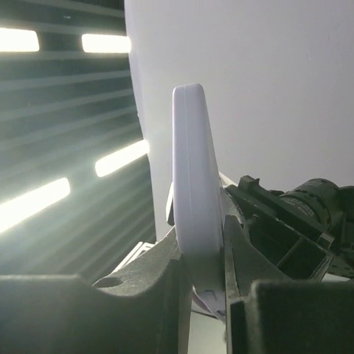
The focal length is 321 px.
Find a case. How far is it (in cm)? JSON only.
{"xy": [195, 170], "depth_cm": 10.6}
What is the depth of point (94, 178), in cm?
261.9
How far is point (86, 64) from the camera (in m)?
2.477
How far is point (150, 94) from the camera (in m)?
0.824
